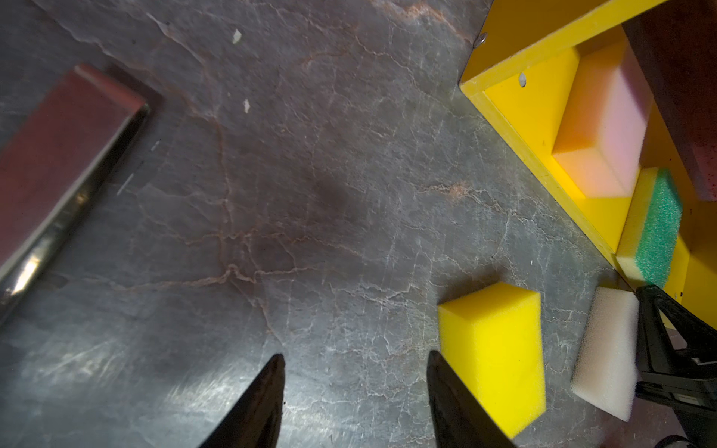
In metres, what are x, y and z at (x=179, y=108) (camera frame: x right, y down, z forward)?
(-0.075, -0.045, 0.107)

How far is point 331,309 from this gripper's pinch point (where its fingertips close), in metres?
0.048

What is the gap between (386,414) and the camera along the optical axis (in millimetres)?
158

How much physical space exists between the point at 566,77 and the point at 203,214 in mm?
297

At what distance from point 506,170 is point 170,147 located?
8.87 inches

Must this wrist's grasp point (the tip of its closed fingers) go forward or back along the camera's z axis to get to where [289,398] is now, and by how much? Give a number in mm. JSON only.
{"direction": "forward", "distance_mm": 37}

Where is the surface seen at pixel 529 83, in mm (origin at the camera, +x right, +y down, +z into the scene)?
(135, -102, 197)

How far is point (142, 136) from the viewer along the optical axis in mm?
102

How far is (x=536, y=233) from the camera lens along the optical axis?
22.7cm

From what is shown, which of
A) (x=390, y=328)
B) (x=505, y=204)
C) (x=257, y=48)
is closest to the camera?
(x=257, y=48)

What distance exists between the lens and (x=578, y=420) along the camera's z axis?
10.58 inches

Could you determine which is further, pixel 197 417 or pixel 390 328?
pixel 390 328

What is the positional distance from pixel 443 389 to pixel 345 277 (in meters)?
0.077

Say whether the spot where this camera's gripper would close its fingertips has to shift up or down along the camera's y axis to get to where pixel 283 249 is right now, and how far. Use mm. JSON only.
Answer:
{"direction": "up", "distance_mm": 38}

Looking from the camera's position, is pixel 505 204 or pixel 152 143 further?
pixel 505 204

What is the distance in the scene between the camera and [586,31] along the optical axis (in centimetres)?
11.9

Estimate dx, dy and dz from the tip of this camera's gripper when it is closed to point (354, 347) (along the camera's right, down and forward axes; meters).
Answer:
(0.000, 0.017, 0.053)

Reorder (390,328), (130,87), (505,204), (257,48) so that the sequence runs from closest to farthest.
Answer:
(130,87), (257,48), (390,328), (505,204)

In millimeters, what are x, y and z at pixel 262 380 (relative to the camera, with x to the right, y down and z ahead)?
(-29, 46, 79)

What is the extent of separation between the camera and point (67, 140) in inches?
3.24

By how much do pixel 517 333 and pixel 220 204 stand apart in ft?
0.631

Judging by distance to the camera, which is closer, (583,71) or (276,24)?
(276,24)

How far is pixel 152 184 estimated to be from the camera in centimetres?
10.4

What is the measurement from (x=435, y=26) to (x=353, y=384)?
21.9cm

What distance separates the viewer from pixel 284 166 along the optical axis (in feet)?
0.418

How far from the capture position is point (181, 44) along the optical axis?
10.7 cm

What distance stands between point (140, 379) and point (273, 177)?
0.317 ft
